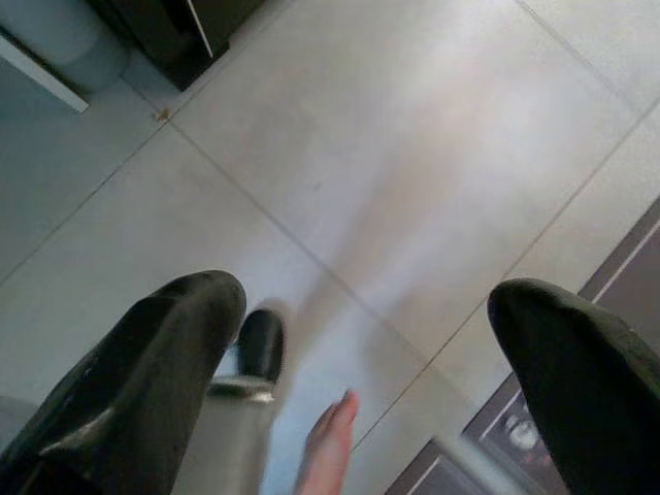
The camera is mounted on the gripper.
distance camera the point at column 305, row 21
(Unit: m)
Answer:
Somewhere near 0.706 m.
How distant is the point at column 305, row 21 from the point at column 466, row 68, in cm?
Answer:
Roughly 29.1 cm.
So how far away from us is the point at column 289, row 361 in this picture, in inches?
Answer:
26.2 in, roughly.
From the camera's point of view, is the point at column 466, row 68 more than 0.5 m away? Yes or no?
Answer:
yes
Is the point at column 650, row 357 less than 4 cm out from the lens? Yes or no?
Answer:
no
